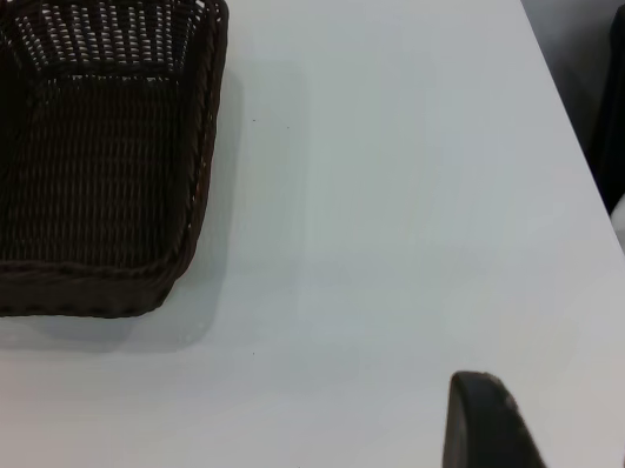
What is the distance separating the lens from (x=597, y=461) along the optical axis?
118mm

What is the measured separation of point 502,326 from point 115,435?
0.928 feet

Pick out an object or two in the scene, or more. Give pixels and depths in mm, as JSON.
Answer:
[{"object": "black basket", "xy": [71, 151], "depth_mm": 612}]

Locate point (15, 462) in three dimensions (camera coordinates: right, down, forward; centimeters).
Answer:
(-19.5, 15.0, 46.8)

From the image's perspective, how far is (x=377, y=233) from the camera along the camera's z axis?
0.58 m

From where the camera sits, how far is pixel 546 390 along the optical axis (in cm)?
50.4

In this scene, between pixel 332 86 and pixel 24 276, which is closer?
pixel 24 276

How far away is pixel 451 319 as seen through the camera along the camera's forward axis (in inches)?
21.01

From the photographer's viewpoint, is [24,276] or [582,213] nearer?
[24,276]

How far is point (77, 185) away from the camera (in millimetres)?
592

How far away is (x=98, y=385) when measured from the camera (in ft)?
1.64

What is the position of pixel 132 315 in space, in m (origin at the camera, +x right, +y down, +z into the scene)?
(-0.133, 0.060, 0.525)

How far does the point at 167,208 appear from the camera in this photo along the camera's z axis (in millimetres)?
581

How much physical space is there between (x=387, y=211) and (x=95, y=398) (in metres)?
0.27

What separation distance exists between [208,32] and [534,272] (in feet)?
1.06

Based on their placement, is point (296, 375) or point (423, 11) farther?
point (423, 11)

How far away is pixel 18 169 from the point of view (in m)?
0.60

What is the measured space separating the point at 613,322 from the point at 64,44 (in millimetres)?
517
